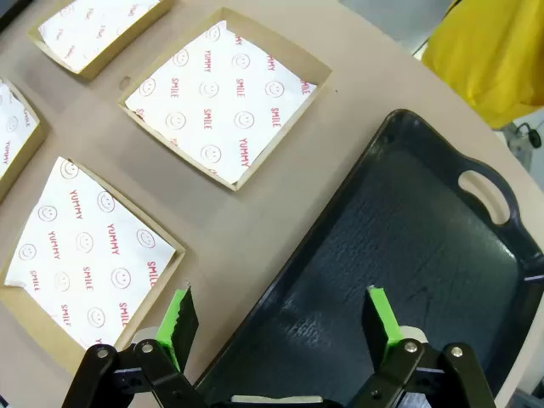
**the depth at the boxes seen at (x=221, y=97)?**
270 millimeters

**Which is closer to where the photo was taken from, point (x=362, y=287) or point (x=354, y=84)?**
Point (x=362, y=287)

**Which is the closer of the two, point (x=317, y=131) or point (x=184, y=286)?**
Point (x=184, y=286)

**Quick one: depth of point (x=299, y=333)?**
239 millimeters

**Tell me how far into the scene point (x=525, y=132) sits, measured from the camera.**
892 millimeters

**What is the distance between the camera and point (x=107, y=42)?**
263 millimeters

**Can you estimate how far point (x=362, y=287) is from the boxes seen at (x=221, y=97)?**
213 millimeters

